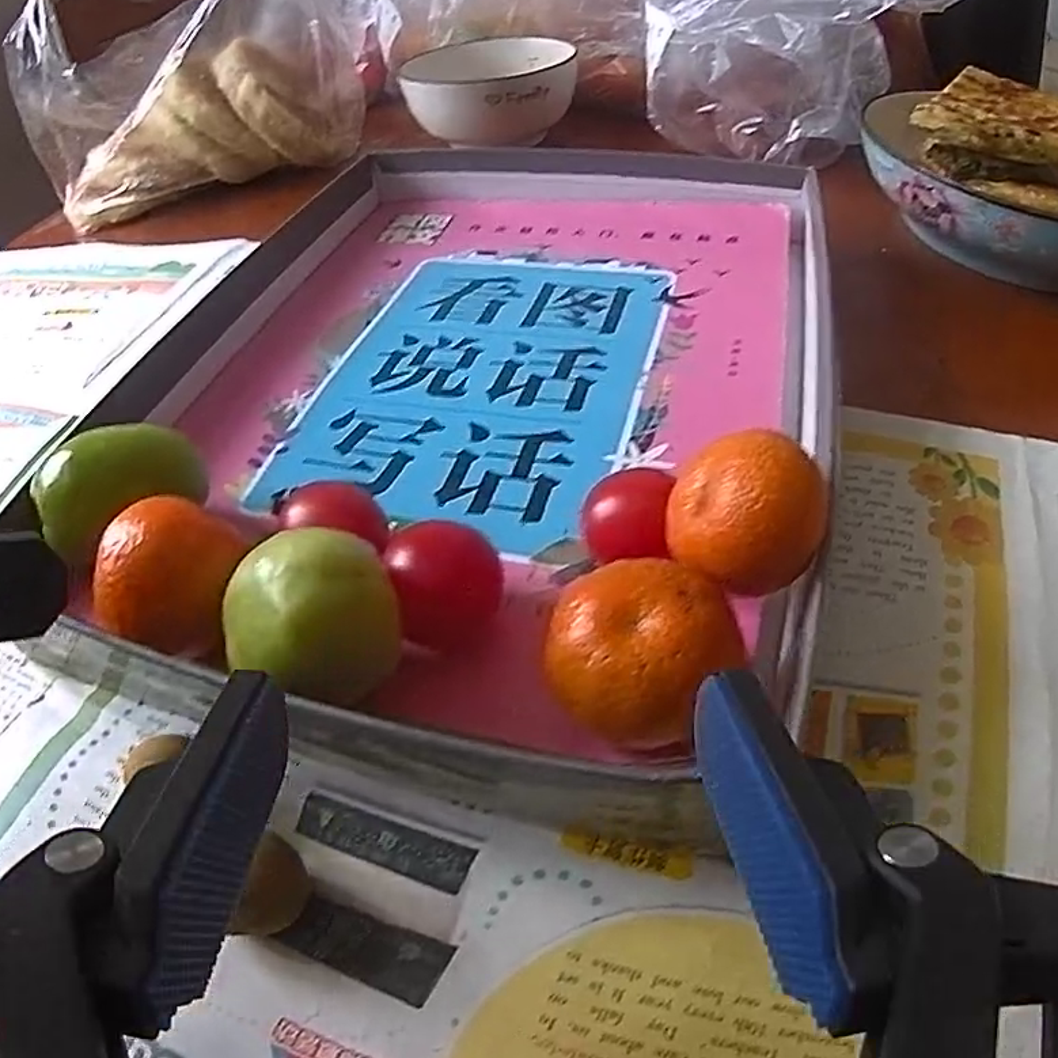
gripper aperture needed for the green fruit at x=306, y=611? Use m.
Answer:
~0.040 m
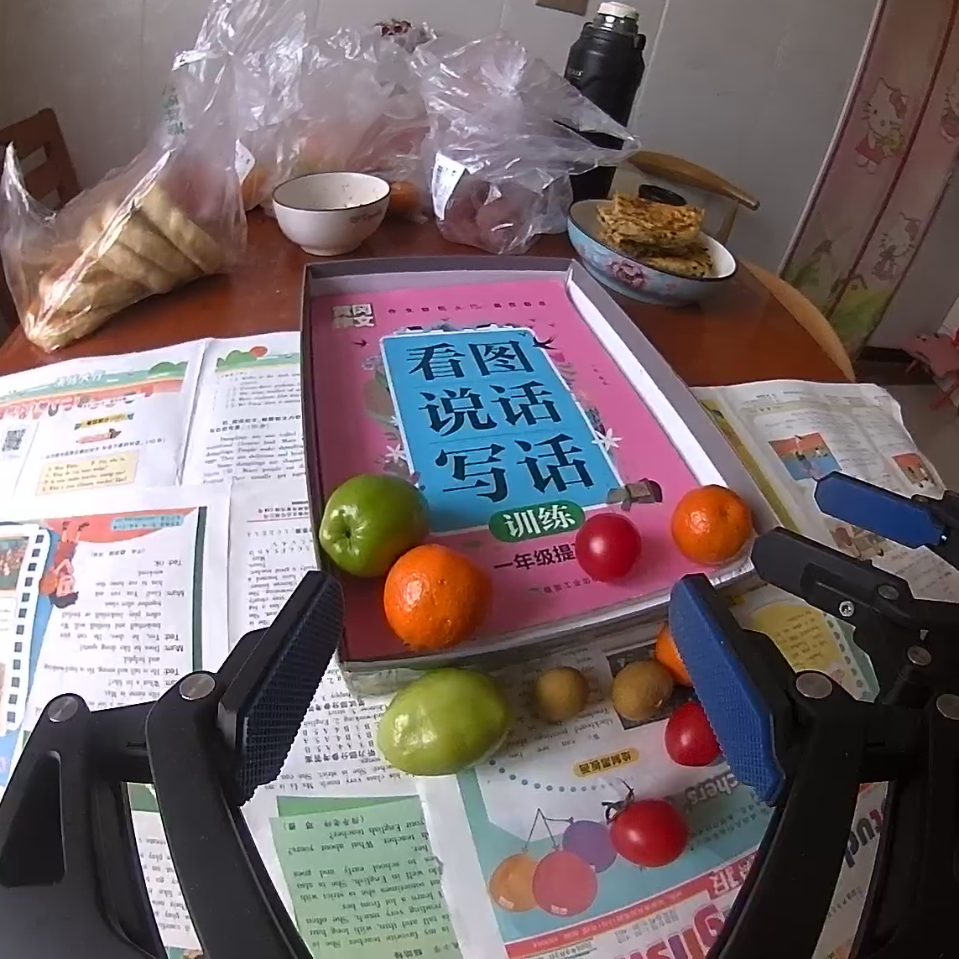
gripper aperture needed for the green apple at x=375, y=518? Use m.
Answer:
~0.045 m
